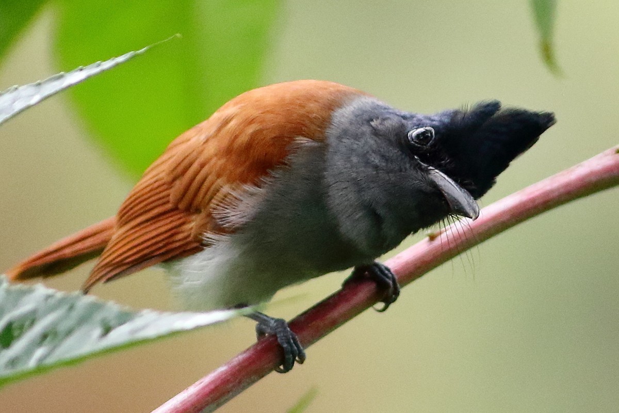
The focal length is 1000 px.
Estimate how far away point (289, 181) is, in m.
0.238
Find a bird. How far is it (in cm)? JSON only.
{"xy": [295, 195], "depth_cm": 23.7}
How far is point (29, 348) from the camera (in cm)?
12.6
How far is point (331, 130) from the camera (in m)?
0.242
